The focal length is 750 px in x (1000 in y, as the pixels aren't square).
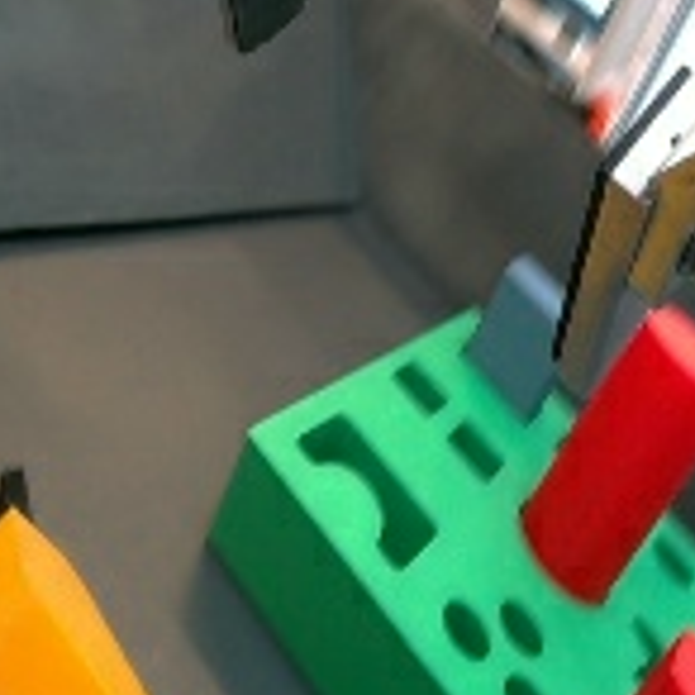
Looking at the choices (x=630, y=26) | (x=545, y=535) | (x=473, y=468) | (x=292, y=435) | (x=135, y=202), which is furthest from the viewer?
(x=630, y=26)

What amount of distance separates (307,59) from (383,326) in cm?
18.2

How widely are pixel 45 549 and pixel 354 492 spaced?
16.2cm

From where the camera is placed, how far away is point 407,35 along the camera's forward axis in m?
0.608

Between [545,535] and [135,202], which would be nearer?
[545,535]

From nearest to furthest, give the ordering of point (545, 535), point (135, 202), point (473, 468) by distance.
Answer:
1. point (545, 535)
2. point (473, 468)
3. point (135, 202)

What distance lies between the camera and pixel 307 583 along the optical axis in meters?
0.307

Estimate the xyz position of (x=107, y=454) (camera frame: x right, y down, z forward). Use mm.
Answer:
(-107, 36, 337)

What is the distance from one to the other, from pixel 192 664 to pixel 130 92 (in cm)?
27.3

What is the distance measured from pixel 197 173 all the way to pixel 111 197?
0.071m

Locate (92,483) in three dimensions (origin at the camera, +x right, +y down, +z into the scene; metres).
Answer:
(-0.109, 0.043, 0.324)

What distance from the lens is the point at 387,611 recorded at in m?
0.288

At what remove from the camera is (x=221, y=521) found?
0.328 metres

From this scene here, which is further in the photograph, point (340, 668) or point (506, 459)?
point (506, 459)

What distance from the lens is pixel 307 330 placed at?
481 millimetres

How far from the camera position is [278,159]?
558 millimetres

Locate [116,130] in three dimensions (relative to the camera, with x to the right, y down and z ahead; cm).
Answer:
(-13.7, -9.7, 44.4)

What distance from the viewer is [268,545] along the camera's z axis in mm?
315

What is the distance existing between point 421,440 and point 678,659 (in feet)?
0.467

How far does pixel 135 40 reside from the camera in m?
0.461

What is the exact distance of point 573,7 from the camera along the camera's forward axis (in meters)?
2.130

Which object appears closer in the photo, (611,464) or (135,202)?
(611,464)

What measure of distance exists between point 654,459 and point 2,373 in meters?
0.288
